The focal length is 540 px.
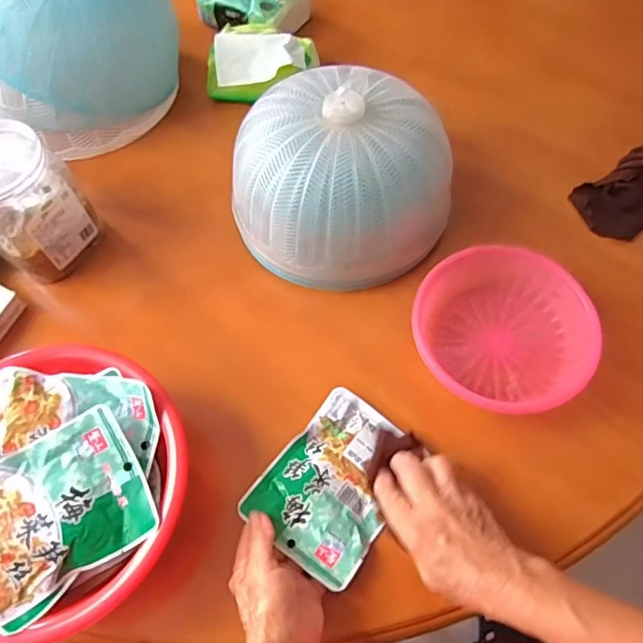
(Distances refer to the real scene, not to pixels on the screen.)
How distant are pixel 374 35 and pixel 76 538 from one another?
74.2cm

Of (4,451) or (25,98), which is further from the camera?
(25,98)

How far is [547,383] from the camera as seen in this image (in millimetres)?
527

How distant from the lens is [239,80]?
67.3 centimetres

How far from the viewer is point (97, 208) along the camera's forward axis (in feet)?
2.14

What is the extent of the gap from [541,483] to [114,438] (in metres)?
0.38

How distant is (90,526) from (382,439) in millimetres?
249

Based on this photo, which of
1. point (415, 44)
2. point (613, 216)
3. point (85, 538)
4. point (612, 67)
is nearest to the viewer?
point (85, 538)

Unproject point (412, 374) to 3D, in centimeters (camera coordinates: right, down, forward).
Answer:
(9.0, 5.2, 53.7)

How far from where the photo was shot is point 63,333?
56.9 cm

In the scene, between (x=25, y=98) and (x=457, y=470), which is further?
(x=25, y=98)

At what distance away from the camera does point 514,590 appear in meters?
0.36

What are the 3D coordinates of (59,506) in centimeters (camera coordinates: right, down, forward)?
(-20.2, 14.2, 41.7)

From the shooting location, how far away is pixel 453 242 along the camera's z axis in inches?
24.28

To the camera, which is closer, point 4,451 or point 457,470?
point 4,451

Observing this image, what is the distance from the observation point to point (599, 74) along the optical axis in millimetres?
707

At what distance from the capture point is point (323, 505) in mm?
472

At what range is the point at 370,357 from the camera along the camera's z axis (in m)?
0.55

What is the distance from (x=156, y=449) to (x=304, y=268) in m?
0.23

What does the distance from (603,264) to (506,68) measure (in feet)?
1.06

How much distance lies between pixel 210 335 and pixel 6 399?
0.20 meters

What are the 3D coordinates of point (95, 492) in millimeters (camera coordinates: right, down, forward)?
(-178, 135, 426)

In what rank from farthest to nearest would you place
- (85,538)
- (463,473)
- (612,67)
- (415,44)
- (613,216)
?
1. (415,44)
2. (612,67)
3. (613,216)
4. (463,473)
5. (85,538)
